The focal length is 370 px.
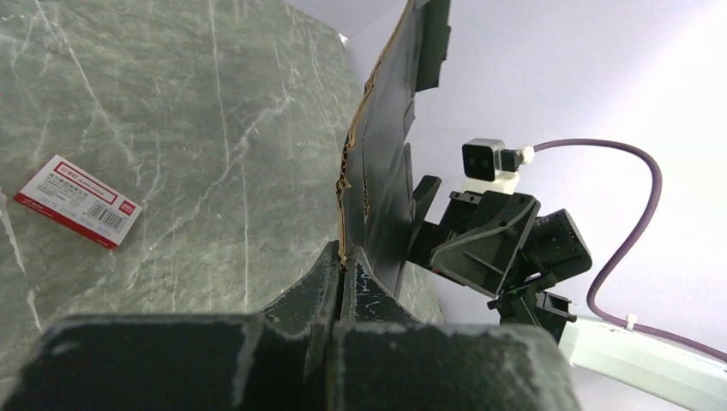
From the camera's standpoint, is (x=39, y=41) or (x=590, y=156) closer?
(x=39, y=41)

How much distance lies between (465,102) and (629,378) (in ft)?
1.725

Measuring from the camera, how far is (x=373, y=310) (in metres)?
0.082

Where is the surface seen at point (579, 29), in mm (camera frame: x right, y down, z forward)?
(369, -303, 621)

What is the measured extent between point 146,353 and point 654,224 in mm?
757

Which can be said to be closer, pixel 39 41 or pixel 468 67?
pixel 39 41

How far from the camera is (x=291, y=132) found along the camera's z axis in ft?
1.741

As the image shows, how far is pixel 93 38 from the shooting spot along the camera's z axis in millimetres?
331

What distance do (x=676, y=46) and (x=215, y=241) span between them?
716 millimetres

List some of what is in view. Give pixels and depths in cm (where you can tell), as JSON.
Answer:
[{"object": "small red-and-white card", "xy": [78, 201], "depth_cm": 26.5}, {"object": "cardboard", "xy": [378, 163]}]

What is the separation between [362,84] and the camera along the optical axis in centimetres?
79.5

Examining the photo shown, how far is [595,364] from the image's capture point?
386 mm

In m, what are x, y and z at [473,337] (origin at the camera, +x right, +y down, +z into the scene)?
(0.010, 0.012, 0.033)

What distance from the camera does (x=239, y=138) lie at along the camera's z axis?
44.0 centimetres

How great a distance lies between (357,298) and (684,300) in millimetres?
737

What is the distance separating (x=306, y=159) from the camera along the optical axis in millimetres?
537

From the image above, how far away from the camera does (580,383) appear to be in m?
0.684

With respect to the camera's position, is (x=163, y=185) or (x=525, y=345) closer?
(x=525, y=345)
